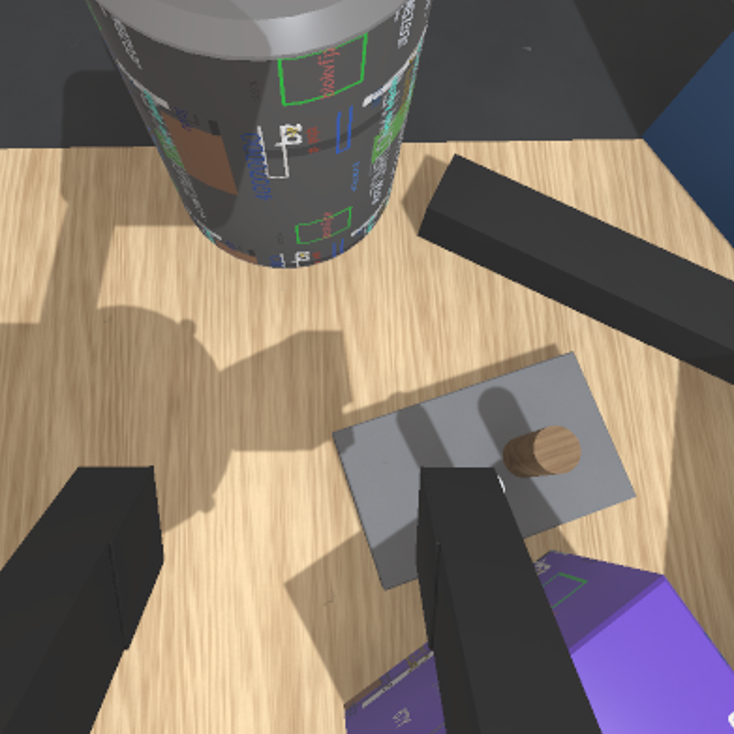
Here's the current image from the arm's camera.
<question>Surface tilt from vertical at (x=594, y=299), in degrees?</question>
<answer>About 0 degrees.</answer>
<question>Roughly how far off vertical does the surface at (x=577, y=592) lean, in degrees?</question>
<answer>About 0 degrees.</answer>
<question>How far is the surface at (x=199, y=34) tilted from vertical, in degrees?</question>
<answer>About 45 degrees.</answer>
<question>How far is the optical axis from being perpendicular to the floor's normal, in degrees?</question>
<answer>About 78 degrees.</answer>
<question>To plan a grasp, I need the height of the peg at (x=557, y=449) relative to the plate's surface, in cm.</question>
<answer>About 3 centimetres.</answer>
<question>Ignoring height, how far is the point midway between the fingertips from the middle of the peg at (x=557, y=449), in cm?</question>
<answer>About 7 centimetres.</answer>
